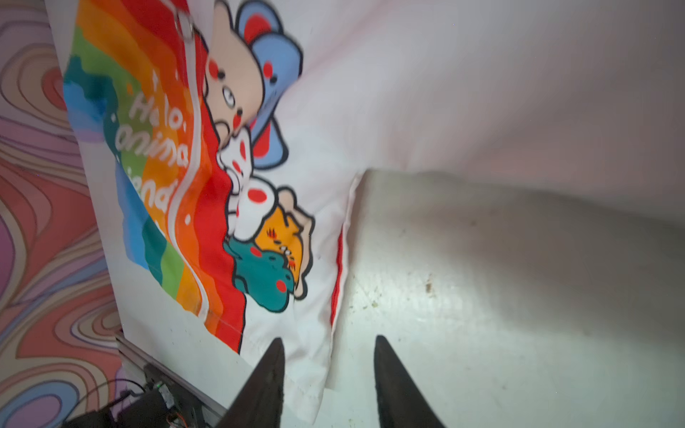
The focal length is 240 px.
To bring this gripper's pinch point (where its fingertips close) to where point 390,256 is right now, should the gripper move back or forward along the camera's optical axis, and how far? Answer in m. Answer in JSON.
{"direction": "forward", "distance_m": 0.051}

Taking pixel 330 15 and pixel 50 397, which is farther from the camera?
pixel 50 397

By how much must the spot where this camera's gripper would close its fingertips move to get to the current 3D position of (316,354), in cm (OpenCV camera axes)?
(-1.4, 5.1, 9.1)

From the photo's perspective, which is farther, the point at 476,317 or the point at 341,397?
the point at 341,397

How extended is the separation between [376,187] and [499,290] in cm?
7.9

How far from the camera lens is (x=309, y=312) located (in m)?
0.178

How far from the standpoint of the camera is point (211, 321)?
0.892 ft

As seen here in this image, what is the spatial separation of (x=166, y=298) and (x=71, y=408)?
0.439 meters

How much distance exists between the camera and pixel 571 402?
107 millimetres

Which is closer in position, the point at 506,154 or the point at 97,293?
the point at 506,154

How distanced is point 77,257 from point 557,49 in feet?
2.712

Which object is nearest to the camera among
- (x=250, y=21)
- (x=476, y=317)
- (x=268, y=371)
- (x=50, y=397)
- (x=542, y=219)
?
(x=268, y=371)

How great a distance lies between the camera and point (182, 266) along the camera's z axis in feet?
0.949

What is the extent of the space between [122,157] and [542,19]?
39.5 centimetres

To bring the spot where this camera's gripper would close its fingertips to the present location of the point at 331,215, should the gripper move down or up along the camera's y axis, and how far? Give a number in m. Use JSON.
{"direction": "up", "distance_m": 0.050}

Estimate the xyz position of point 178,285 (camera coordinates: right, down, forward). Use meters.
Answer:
(-0.202, 0.087, 0.312)

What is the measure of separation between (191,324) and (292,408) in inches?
7.50

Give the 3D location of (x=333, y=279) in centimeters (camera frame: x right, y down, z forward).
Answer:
(0.0, 4.2, 16.3)

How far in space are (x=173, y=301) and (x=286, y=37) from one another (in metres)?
0.359

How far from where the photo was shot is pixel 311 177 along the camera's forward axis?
146mm

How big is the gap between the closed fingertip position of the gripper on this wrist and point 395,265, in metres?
0.066

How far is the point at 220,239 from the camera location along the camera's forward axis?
0.708ft

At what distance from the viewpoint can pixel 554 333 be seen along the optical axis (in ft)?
0.353

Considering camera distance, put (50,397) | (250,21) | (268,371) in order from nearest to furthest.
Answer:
1. (268,371)
2. (250,21)
3. (50,397)

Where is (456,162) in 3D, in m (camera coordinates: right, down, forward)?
(0.061, -0.024, 0.119)

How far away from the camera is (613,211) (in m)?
0.092

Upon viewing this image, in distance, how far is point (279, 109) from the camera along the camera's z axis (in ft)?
0.476
